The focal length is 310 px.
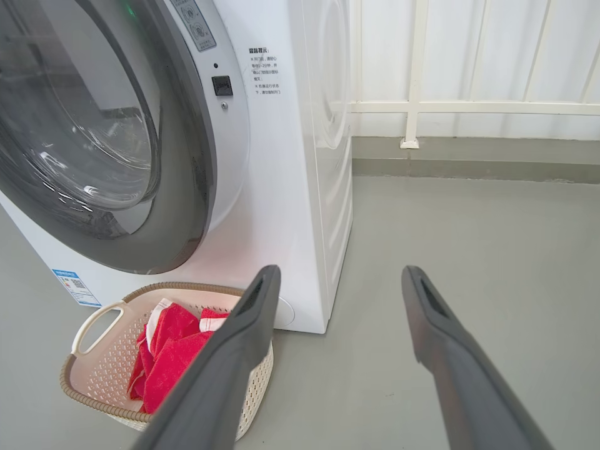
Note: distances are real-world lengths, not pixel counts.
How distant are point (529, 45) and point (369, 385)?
1315 millimetres

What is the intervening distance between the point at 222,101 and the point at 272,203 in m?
0.15

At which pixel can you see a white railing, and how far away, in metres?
(494,107), 1.150 metres

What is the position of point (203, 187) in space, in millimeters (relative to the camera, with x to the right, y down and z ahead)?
(-119, -46, 396)

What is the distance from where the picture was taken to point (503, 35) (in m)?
1.09

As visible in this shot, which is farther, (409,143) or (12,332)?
(409,143)

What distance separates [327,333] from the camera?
650 millimetres

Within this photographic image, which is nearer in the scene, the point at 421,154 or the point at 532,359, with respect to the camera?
the point at 532,359

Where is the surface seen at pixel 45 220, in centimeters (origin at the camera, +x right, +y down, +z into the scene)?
(-41.9, -0.7, 53.7)

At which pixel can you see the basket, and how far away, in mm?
(100, 369), 541 mm

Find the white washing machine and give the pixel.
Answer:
(282, 187)

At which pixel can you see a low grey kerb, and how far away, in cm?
(525,159), 110.4 cm

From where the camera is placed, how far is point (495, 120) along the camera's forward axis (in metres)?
1.28

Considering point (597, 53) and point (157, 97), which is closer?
point (157, 97)

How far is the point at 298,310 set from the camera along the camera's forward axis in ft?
1.93

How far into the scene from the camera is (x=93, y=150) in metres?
0.54

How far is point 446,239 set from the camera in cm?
87.7

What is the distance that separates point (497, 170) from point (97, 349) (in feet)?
4.35

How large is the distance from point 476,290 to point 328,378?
423mm

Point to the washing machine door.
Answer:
[188,187]

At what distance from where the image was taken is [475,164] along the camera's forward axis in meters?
1.14

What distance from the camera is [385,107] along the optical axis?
126.6cm
